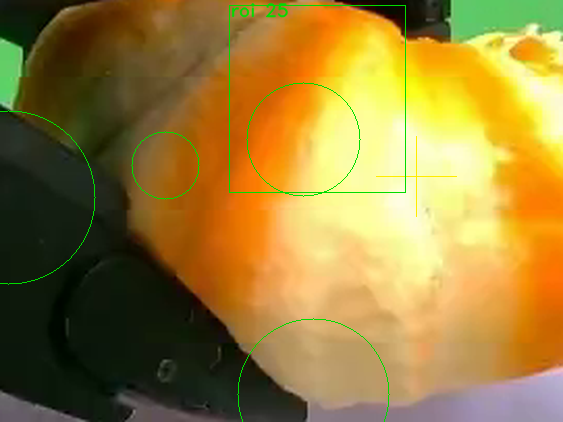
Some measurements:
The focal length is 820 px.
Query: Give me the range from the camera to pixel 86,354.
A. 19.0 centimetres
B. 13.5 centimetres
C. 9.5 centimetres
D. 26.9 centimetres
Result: C
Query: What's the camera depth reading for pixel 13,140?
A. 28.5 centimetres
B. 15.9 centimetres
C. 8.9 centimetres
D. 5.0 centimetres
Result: C
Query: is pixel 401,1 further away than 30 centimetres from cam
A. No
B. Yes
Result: A
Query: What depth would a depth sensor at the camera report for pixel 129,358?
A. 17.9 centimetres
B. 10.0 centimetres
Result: B
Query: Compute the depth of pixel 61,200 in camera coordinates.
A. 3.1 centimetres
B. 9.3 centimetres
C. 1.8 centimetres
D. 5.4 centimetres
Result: B
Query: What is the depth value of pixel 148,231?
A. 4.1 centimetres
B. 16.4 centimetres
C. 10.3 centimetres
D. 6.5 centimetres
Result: C
